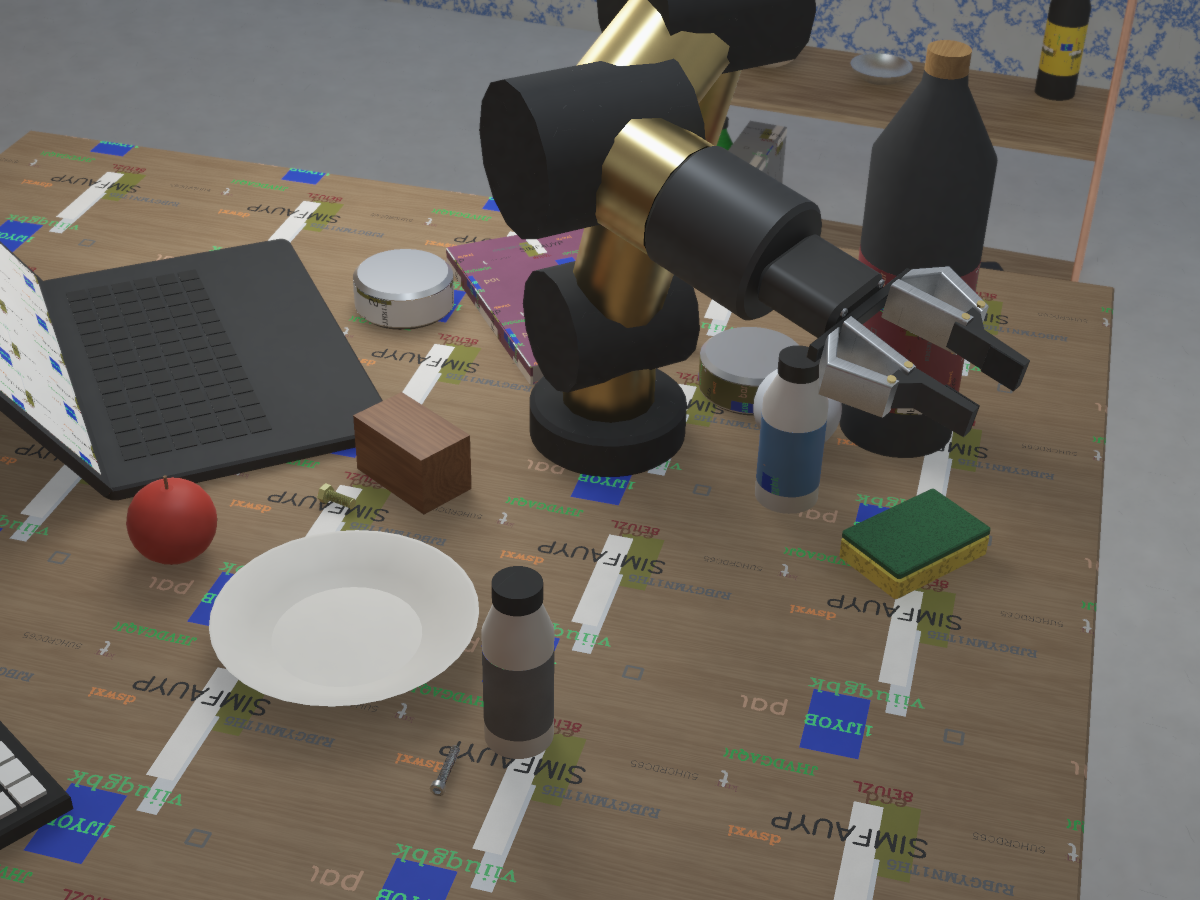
Query: Is pixel <787, 54> farther from the camera than the bolt at <335, 497>, or is it the other way around?
Result: The bolt at <335, 497>
Query: Which one is more distant from the lens: the laptop at <178, 366> or pixel <63, 193>?
Result: Pixel <63, 193>
Query: Tell me which of the block at <413, 452> and pixel <138, 135> sits nearer to the lens.
Result: The block at <413, 452>
